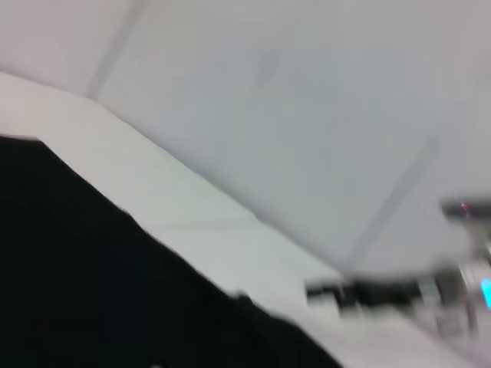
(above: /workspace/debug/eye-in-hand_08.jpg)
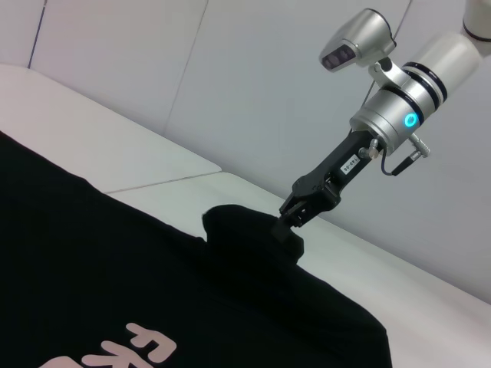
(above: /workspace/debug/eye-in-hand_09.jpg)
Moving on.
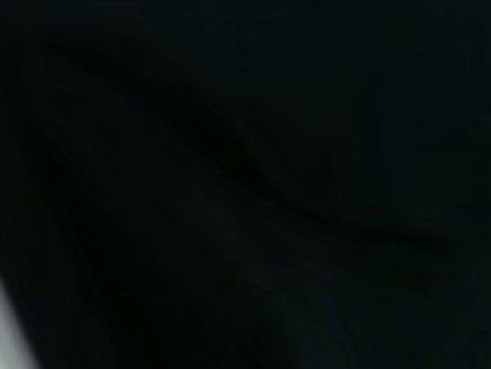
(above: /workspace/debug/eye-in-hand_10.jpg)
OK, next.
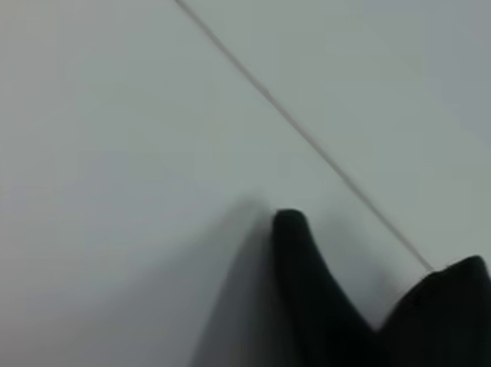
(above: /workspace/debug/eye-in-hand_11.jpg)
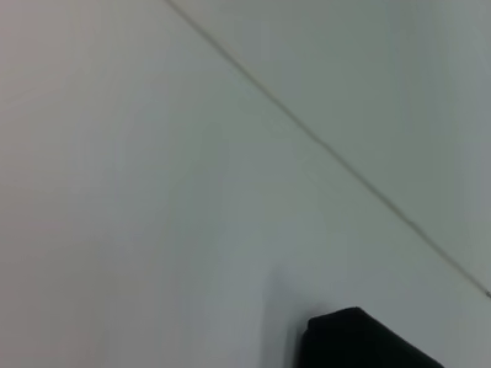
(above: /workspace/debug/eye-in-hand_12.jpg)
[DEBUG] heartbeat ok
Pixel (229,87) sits 30.9 cm from the camera.
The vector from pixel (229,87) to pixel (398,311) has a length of 13.9 cm.
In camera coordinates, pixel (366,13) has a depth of 49.1 cm.
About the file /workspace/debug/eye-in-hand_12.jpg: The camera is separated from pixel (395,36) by 52.3 cm.
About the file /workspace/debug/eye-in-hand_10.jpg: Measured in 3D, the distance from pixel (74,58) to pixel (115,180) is 4.6 cm.
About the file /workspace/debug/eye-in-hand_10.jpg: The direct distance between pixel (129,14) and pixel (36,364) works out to 13.5 cm.
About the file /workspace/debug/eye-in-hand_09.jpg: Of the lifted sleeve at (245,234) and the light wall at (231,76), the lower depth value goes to the lifted sleeve.
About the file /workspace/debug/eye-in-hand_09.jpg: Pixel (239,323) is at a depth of 43.3 cm.
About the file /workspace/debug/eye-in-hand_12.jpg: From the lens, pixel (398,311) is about 35.8 cm away.
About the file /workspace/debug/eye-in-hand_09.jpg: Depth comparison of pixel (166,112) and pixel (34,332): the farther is pixel (166,112).
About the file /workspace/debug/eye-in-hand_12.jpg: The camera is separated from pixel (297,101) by 35.6 cm.
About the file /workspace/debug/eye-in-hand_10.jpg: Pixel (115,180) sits 26.3 cm from the camera.
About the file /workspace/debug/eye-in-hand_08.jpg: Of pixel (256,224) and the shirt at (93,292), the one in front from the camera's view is the shirt at (93,292).
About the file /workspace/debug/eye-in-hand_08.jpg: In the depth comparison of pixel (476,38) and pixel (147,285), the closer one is pixel (147,285).
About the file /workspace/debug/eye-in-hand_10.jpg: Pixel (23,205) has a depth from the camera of 24.3 cm.
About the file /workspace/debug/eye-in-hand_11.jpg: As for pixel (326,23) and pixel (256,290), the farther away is pixel (326,23).
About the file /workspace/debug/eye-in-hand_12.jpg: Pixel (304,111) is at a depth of 35.8 cm.
